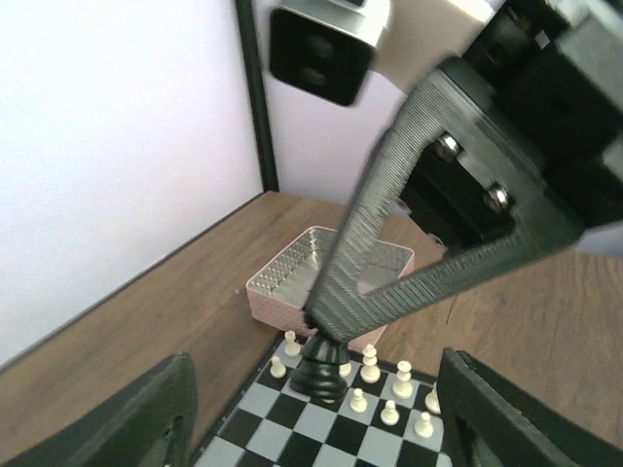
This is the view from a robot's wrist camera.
Could you tell me the side and height adjustment to line the gripper up with the board at pixel (271, 425)?
=> left: 4.3 cm, down: 24.0 cm
Advance the TCP 10 cm along its approach direction: would it remain short of the board at pixel (271, 425)?
=> yep
Quick one: depth of the round-topped black rook at pixel (316, 378)?
=> 11.1 cm
Across and up/down, how far is the round-topped black rook at pixel (316, 378) from where the TCP is pointing?
=> left: 0.0 cm, down: 1.3 cm
